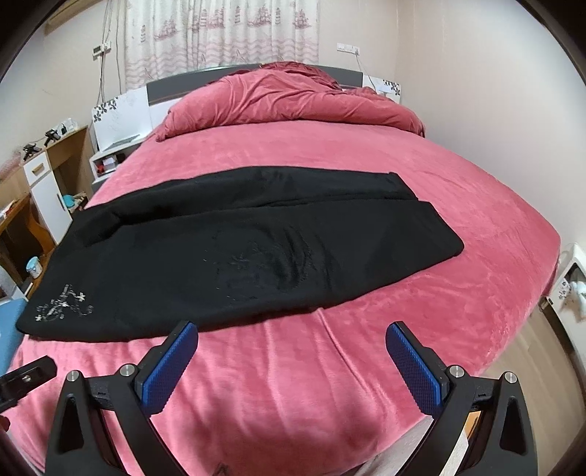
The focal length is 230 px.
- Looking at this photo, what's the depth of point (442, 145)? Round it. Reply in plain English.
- In camera coordinates, point (442, 145) has a depth of 148 cm.
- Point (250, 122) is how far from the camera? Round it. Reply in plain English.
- The range from the camera to point (250, 122) is 101 cm.
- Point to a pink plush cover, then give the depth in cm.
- (366, 149), 69 cm
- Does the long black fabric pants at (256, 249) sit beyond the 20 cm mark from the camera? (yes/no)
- Yes.
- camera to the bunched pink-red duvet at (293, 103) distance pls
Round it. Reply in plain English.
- Seen from the camera, the bunched pink-red duvet at (293, 103) lies at a depth of 100 cm.
